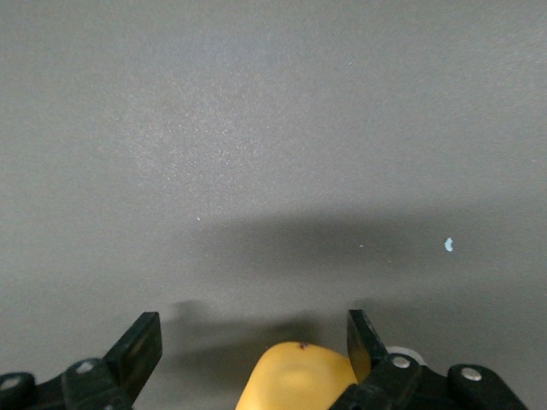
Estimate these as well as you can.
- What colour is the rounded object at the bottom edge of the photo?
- It is yellow.
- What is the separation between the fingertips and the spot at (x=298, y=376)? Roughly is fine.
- 0.04 meters.
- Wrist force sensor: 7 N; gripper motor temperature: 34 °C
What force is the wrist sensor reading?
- The wrist force sensor reads 7 N.
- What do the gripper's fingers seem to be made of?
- Black plastic or painted metal
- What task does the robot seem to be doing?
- The gripper seems to be picking up or putting down a rounded object on a plain surface.
